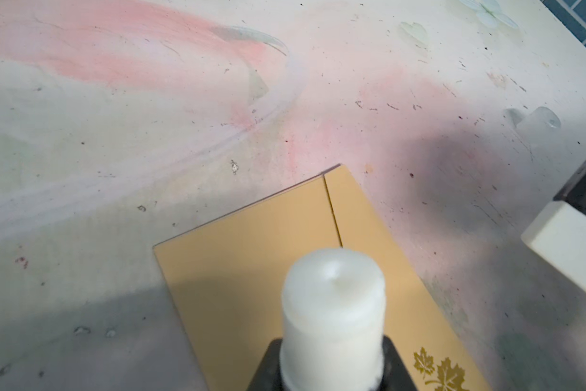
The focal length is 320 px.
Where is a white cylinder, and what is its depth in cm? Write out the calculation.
Location: (332, 356)
Edge pixels: (283, 327), (383, 330)
Size in the image = √((383 - 283)² + (330 - 327)²) = 100 px
Real size ≈ 2.1 cm
Distance = focal length · real size / size in the image = 320 · 2.1 / 100 = 6.7 cm
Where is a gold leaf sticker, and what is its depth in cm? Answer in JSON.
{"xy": [423, 364], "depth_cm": 15.2}
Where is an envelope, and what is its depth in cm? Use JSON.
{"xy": [223, 265], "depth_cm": 14.6}
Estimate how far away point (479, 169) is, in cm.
25.1
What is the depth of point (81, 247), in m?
0.131
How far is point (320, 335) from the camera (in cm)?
6.1
